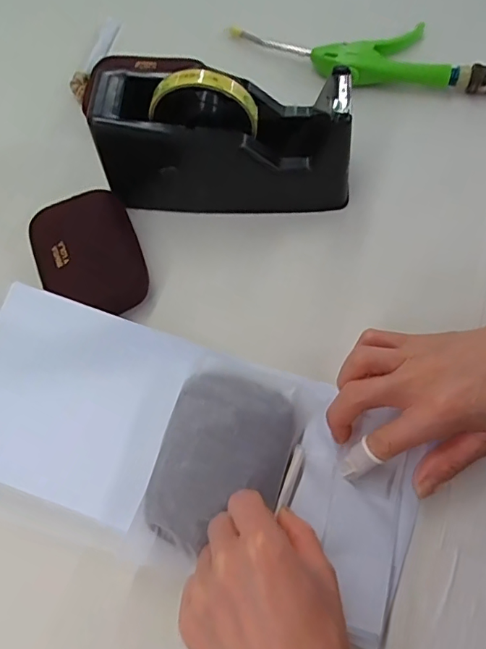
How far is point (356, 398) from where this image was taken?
31.3cm

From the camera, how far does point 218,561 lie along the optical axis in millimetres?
256

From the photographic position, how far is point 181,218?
0.43m

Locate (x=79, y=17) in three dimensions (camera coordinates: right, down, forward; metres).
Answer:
(-0.381, -0.713, 1.156)

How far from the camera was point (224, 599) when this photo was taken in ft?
0.82

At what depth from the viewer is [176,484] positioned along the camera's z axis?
1.032 ft

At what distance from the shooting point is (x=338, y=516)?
0.33 m

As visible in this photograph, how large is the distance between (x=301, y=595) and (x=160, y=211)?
312 millimetres

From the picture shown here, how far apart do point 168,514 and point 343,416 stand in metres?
0.13

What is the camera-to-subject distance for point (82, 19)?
1.16m

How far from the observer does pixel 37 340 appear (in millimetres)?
375

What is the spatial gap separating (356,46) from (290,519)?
406mm

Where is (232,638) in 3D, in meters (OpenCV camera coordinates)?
(-0.005, 0.154, 0.244)

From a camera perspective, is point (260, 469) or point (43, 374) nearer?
point (260, 469)

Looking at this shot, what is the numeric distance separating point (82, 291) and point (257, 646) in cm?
26.3

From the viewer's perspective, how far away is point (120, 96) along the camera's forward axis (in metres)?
0.37

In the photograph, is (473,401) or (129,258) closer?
(473,401)

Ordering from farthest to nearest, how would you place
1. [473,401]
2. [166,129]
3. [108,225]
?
[108,225] > [166,129] > [473,401]

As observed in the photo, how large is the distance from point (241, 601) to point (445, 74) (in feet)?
1.51

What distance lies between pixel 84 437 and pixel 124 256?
14.2 centimetres

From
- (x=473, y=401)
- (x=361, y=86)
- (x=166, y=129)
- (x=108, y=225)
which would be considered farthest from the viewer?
(x=361, y=86)

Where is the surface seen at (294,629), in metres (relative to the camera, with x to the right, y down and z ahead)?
(0.025, 0.144, 0.236)

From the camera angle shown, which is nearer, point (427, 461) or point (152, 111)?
point (427, 461)
